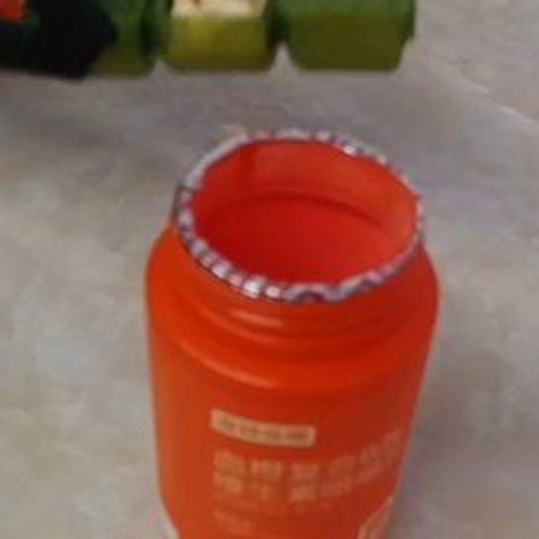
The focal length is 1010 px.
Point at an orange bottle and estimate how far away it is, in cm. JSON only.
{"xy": [291, 289], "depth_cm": 15.3}
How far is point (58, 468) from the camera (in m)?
0.243
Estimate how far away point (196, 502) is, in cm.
19.3
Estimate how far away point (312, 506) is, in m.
0.187
